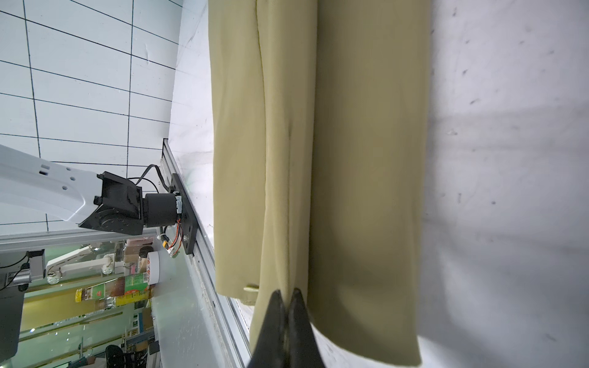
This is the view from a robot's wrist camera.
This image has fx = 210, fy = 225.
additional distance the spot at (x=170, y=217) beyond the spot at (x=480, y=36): 12.5 inches
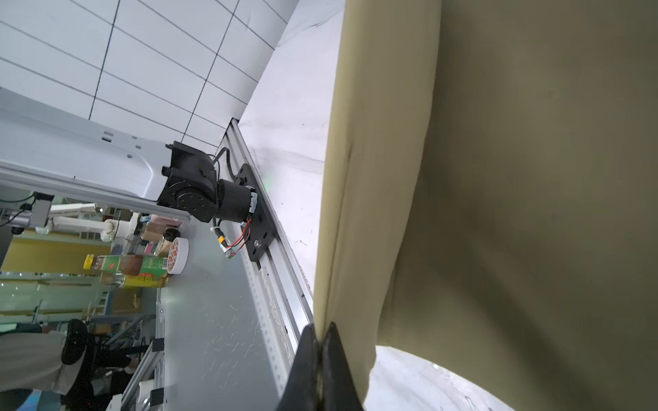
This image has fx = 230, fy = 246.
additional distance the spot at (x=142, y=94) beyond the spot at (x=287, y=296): 8.0 inches
